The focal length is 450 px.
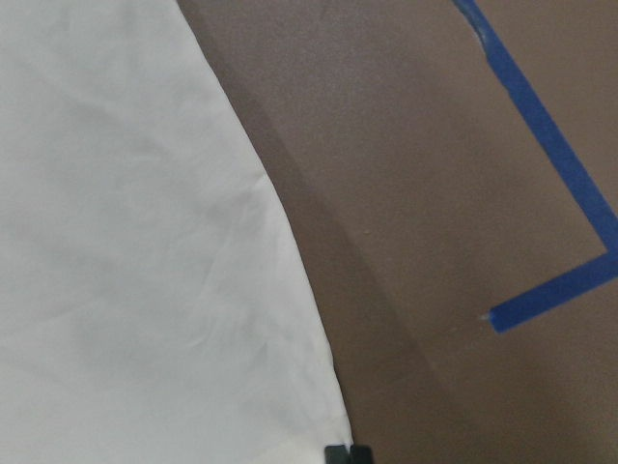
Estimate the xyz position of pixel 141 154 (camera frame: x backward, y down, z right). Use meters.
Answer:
(-0.217, -0.037, -0.082)

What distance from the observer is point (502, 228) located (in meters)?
0.187

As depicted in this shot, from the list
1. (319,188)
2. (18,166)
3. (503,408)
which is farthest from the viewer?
(18,166)

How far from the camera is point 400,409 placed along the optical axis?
181 millimetres

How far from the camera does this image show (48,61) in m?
0.236

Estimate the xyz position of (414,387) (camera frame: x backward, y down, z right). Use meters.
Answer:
(-0.181, 0.064, 0.042)

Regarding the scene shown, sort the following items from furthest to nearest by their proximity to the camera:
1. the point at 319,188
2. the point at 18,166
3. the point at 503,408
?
the point at 18,166 → the point at 319,188 → the point at 503,408

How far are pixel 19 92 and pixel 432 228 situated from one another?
0.730 ft

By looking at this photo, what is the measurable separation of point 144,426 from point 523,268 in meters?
0.175

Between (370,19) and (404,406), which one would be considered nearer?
(404,406)

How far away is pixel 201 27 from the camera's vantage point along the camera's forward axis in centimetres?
22.7

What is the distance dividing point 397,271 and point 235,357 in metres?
0.079

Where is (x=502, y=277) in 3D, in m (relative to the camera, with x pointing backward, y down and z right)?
(-0.184, 0.020, 0.079)

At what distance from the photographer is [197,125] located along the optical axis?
215 millimetres

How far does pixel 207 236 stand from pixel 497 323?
0.428 ft

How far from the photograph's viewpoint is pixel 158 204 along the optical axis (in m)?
0.211

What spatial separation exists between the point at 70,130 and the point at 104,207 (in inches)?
1.85

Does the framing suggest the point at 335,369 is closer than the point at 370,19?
Yes

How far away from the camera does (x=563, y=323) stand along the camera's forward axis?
0.178 metres

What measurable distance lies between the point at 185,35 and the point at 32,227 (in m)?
0.122

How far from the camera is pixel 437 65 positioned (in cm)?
20.4

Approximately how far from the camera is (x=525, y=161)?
191mm

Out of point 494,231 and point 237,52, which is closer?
point 494,231
